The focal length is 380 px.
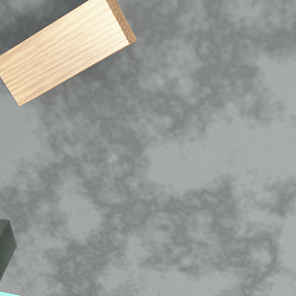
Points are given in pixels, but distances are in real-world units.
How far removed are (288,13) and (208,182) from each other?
0.113 meters

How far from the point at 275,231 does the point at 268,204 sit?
22 millimetres

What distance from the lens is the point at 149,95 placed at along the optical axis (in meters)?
0.240

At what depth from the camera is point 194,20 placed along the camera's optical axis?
0.221m

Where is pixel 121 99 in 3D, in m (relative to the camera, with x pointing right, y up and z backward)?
(-0.017, 0.031, -0.244)

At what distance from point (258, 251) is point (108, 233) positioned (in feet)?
0.353

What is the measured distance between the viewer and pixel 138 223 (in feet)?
0.896

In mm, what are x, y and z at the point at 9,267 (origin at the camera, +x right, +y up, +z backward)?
(-109, -94, -305)

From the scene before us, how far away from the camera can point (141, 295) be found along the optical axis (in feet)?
0.966

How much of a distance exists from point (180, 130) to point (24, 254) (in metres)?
0.158

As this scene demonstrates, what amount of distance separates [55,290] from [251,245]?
158mm

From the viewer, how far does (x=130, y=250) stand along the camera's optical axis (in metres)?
0.282

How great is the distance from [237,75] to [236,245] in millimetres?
119

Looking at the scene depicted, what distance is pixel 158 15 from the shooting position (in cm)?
22.3

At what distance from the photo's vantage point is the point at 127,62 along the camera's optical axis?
0.235m

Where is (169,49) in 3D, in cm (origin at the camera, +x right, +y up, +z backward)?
(1.3, 5.9, -22.9)

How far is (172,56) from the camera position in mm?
230

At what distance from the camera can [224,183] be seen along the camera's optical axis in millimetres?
253
